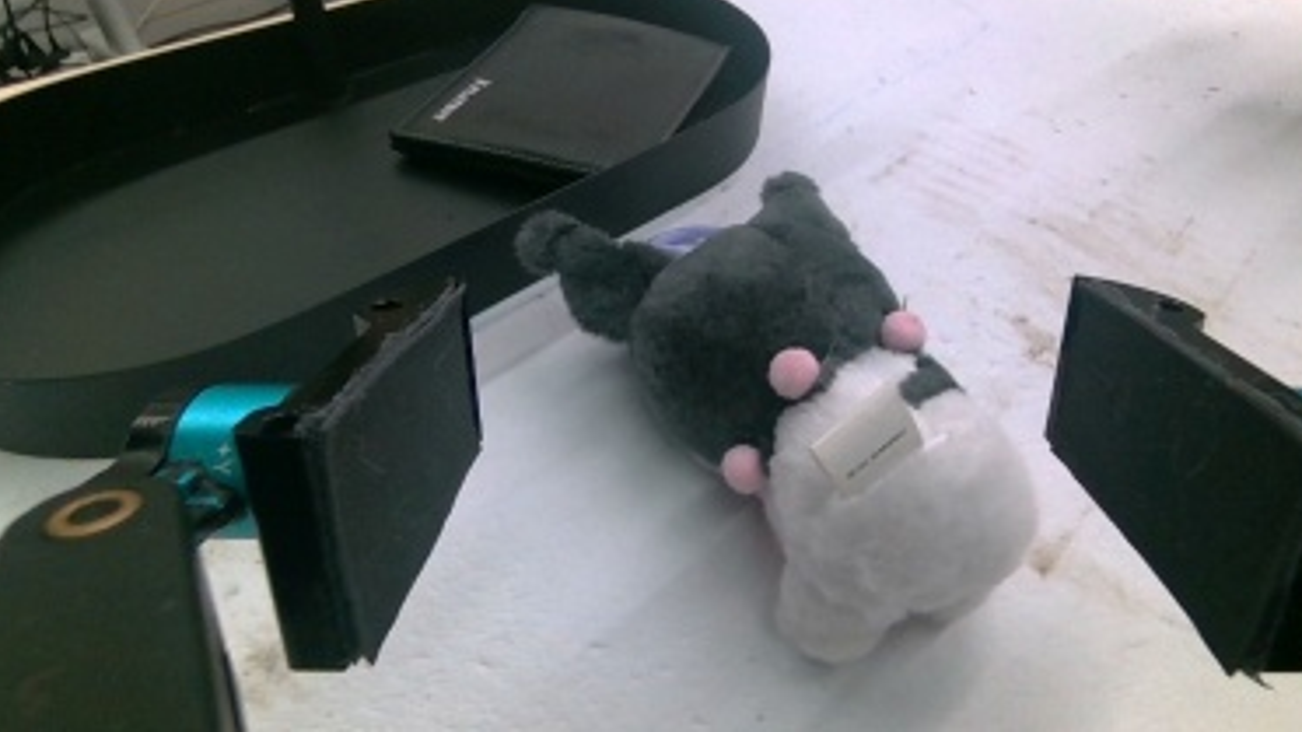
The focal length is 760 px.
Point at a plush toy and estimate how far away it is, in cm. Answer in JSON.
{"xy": [796, 387], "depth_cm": 15.3}
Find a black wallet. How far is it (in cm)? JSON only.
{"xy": [586, 85], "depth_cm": 29.7}
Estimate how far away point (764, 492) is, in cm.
16.2
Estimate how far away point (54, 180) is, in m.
0.254
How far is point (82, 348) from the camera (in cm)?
20.8
